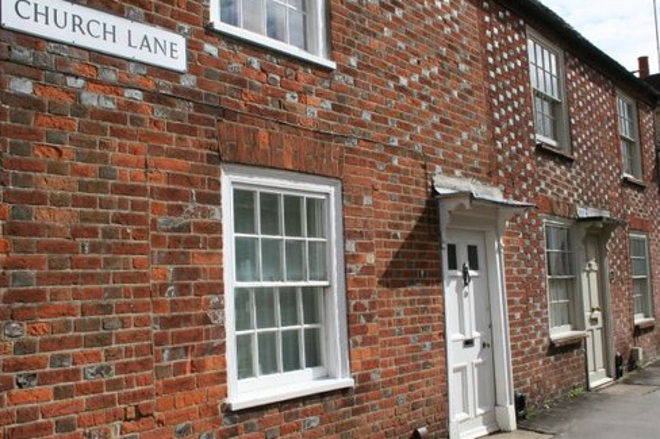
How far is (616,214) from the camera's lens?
12369 mm

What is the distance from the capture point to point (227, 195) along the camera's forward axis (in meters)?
5.09

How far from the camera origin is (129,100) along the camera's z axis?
14.9 feet

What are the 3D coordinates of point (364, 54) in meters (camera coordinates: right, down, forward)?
(0.33, -1.55, 6.54)

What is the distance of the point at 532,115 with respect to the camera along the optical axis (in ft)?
31.7

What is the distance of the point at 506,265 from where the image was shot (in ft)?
27.8

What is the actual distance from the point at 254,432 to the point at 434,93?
13.7 ft

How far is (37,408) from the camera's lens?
3.87m

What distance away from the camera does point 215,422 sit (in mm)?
4796

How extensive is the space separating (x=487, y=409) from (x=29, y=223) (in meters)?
5.78

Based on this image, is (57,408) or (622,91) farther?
(622,91)

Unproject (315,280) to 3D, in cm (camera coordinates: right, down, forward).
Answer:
(-12, 51, 581)

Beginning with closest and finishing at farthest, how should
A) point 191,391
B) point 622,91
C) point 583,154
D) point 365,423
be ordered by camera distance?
point 191,391 → point 365,423 → point 583,154 → point 622,91

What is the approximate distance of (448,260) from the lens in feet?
24.7

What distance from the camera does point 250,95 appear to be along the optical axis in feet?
17.6

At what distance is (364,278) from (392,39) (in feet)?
8.13

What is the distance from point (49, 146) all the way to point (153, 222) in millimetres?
815

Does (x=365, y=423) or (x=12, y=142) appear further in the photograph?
(x=365, y=423)

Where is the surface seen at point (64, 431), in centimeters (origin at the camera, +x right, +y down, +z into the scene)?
(-153, 122, 398)

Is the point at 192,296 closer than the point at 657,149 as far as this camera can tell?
Yes

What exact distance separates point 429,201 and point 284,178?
2.13 meters

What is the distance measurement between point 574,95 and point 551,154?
1.68 m

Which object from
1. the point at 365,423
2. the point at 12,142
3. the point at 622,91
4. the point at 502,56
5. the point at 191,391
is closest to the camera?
the point at 12,142
